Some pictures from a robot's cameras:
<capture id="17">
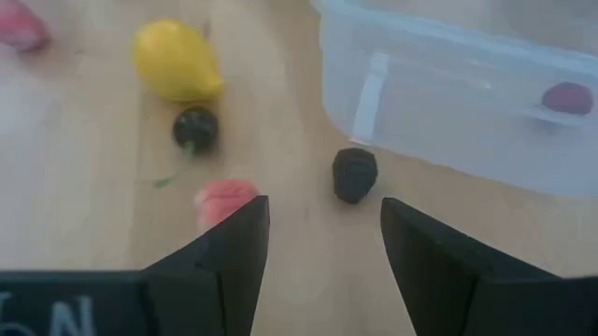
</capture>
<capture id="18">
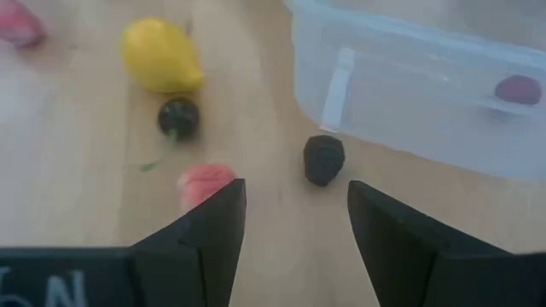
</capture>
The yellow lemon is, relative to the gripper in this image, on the left.
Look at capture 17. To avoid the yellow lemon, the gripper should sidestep right.
